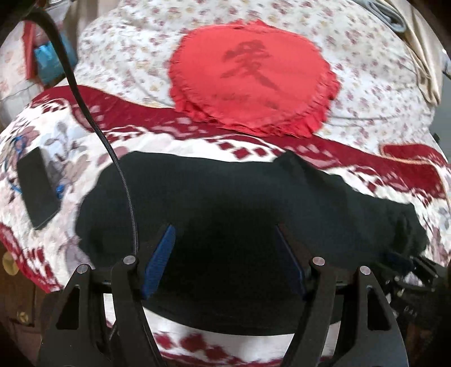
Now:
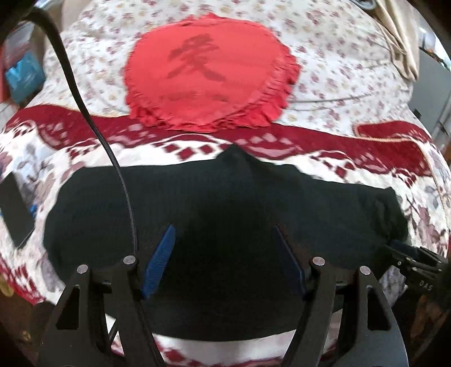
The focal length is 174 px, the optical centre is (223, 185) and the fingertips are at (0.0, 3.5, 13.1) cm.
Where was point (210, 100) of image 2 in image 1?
[262, 105]
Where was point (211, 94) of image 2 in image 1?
[263, 100]
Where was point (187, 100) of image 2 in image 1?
[239, 102]
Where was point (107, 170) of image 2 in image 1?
[164, 157]
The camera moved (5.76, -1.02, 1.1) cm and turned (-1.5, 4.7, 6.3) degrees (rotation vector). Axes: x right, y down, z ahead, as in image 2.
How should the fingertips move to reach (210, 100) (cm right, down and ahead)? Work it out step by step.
In image 1: (262, 105)
Lens distortion: too large to triangulate
Estimated depth ≈ 30.2 cm
Right of the camera ≈ -2.4 cm
Down from the camera ≈ -16.1 cm
Offset = (right, down, depth) - fingertips = (-2.4, -16.1, 30.2) - (0.0, 3.5, 13.1) = (-2.4, -19.6, 17.1) cm
Between the fingers? no
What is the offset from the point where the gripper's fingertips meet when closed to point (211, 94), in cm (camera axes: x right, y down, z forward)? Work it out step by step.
In image 1: (263, 100)
Lens distortion: too large to triangulate
Estimated depth ≈ 29.8 cm
Right of the camera ≈ -2.3 cm
Down from the camera ≈ -17.1 cm
Offset = (right, down, depth) - fingertips = (-2.3, -17.1, 29.8) - (0.0, 3.5, 13.1) = (-2.3, -20.6, 16.7) cm
Between the fingers? no
